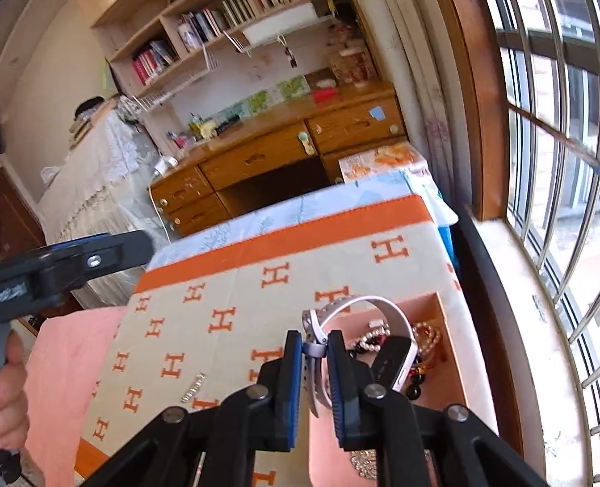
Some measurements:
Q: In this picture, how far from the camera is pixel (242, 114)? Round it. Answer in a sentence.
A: Seen from the camera, pixel (242, 114) lies at a depth of 1.44 metres.
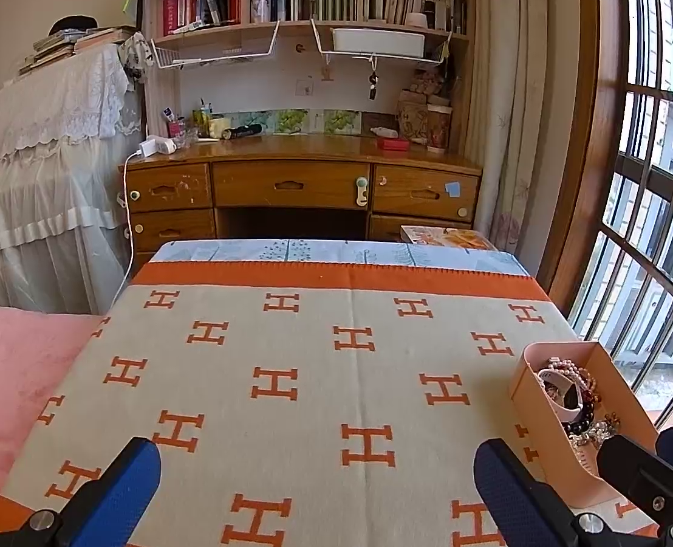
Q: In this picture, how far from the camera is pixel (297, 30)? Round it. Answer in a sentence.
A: Seen from the camera, pixel (297, 30) lies at a depth of 1.17 metres.
